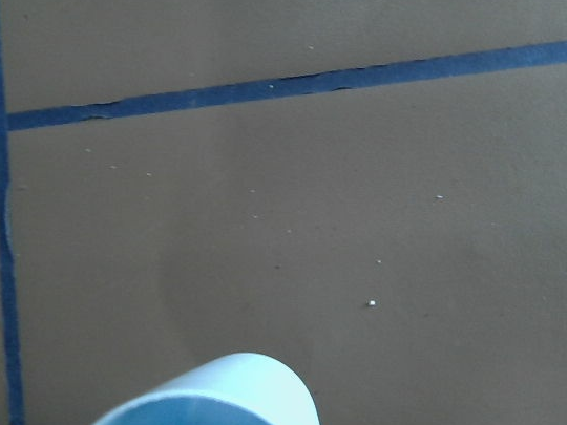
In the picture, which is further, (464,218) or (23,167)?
(23,167)

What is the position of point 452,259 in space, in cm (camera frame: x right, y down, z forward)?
(8.1, 2.3, 23.2)

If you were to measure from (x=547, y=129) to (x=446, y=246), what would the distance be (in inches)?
2.81

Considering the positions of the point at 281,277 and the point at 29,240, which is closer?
the point at 281,277

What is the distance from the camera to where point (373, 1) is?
241mm

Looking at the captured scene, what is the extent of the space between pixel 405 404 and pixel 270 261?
3.75 inches

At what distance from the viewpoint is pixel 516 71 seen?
230 millimetres

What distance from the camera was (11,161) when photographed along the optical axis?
0.882 ft

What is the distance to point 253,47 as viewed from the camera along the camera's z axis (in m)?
0.249

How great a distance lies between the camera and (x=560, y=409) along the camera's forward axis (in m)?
0.224

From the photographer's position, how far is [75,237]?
0.262 meters

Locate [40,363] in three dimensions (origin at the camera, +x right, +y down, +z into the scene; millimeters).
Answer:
(-133, 83, 263)

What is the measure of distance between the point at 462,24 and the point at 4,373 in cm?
30.1

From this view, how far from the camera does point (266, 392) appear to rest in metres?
0.170

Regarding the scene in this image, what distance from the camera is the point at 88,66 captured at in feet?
0.863

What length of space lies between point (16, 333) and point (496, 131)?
0.891 ft

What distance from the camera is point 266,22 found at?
24.9cm

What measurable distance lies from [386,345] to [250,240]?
0.085 m

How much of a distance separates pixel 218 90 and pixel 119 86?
5.5cm

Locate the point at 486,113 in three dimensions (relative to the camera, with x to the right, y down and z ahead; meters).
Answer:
(0.097, -0.047, 0.232)
